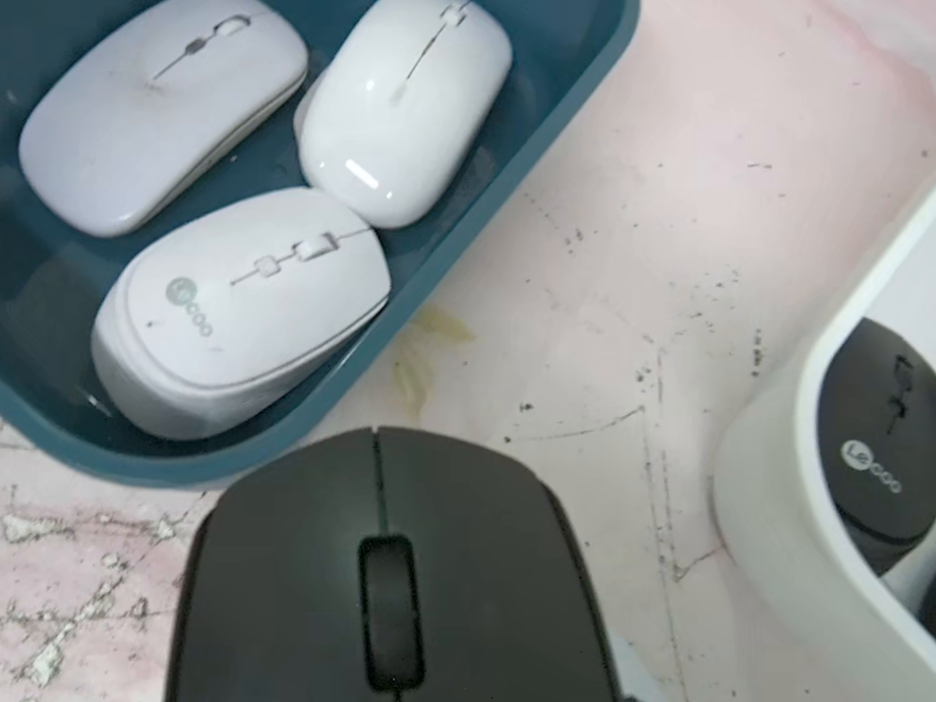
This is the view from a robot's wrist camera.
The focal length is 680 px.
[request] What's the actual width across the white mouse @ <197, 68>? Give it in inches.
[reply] 2.3
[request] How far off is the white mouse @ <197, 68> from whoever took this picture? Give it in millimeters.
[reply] 240
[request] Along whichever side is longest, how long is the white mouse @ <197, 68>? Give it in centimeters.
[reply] 10.5
